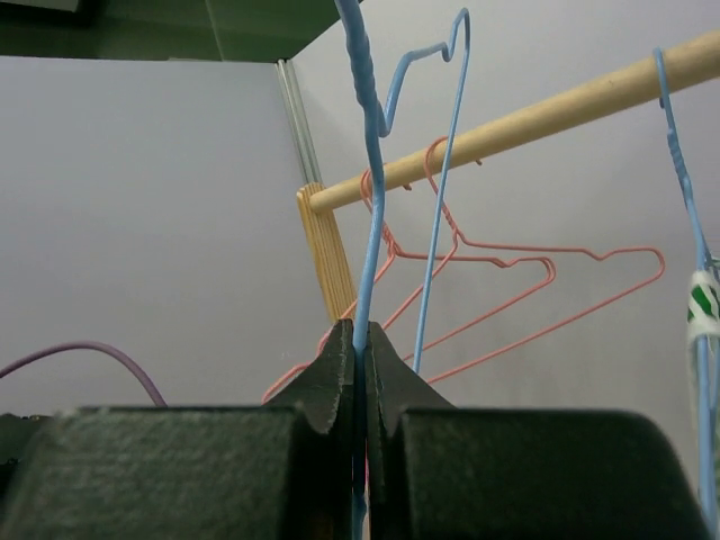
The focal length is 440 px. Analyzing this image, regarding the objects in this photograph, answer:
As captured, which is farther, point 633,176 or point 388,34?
point 388,34

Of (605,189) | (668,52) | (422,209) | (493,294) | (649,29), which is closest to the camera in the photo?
(668,52)

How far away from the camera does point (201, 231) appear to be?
88.0cm

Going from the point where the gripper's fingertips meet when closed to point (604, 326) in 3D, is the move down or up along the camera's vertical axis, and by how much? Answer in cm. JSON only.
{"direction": "down", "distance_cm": 5.8}

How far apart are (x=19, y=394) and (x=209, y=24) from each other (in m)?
2.261

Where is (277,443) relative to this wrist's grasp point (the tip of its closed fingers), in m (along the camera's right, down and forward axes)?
(-0.005, -0.007, -0.116)

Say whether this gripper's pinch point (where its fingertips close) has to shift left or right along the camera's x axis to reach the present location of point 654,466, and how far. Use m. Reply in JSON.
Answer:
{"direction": "right", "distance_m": 0.023}

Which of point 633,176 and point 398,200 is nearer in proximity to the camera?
point 633,176

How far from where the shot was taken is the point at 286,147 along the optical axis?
102.0 centimetres

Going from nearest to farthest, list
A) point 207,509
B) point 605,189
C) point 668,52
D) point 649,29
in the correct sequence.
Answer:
point 207,509 → point 668,52 → point 649,29 → point 605,189

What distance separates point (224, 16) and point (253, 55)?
0.222 metres

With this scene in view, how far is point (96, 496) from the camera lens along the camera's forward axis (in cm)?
3.0

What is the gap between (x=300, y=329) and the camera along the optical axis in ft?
3.312

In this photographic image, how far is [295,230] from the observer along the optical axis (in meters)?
1.020

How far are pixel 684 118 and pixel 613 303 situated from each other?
0.257 metres

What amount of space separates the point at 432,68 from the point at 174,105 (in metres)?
0.504

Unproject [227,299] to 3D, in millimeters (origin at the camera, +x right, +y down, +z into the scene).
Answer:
(-281, 51, 904)

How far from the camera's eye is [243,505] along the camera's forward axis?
30 millimetres

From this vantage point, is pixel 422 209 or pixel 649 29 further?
pixel 422 209

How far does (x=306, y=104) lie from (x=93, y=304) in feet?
1.970

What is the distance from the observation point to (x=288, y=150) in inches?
40.31

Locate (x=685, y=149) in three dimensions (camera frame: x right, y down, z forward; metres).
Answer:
(0.391, -0.153, 0.529)

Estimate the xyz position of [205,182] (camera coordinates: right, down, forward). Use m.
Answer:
(-0.323, -0.187, 0.891)

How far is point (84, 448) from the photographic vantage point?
3.2 cm

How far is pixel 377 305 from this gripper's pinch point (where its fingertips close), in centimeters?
87.0

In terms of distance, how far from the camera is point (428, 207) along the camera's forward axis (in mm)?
836

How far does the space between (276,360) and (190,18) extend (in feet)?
7.058
